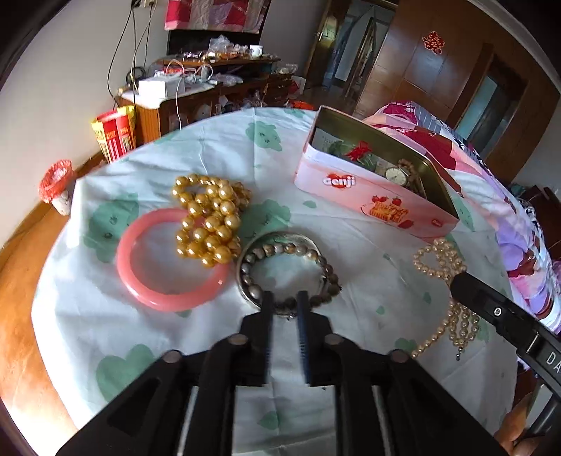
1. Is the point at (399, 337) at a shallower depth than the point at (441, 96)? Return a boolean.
True
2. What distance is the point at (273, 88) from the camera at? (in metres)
1.48 m.
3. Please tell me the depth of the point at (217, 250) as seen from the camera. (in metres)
0.13 m.
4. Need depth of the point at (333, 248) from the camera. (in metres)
0.18 m.
